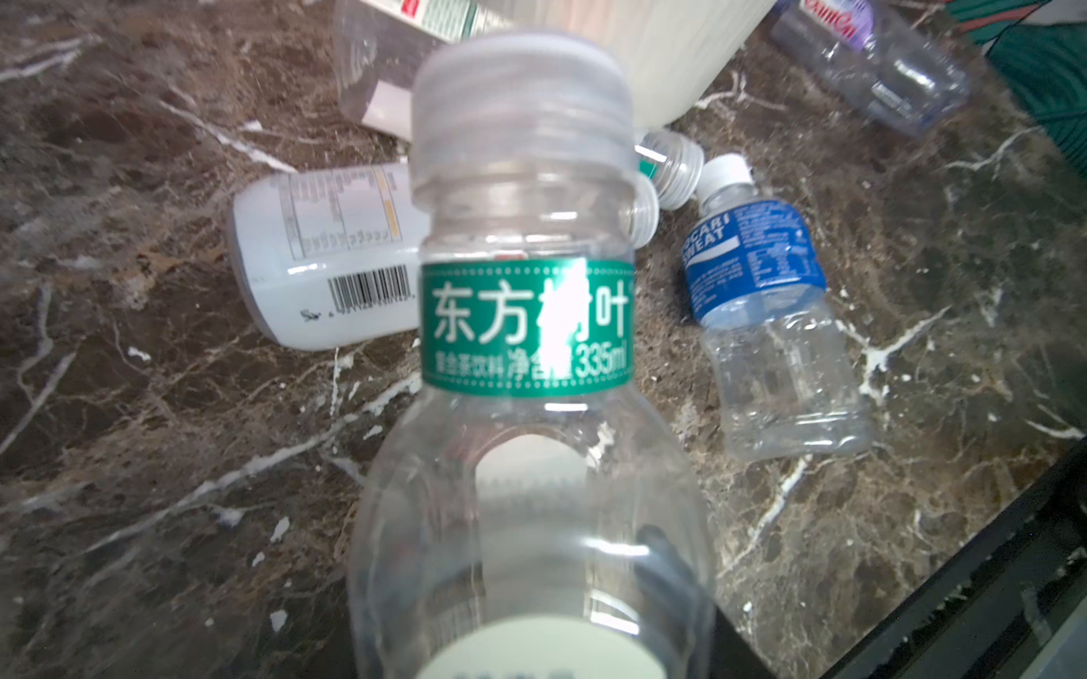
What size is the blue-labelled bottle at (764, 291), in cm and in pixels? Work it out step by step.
True span ≈ 15.9 cm
Endpoints: (731, 154), (803, 454)
Apparent span = √((803 − 731)² + (454 − 154)²) = 309 px
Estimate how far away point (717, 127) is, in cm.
30.3
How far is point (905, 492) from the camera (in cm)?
23.7
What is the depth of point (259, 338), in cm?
18.1
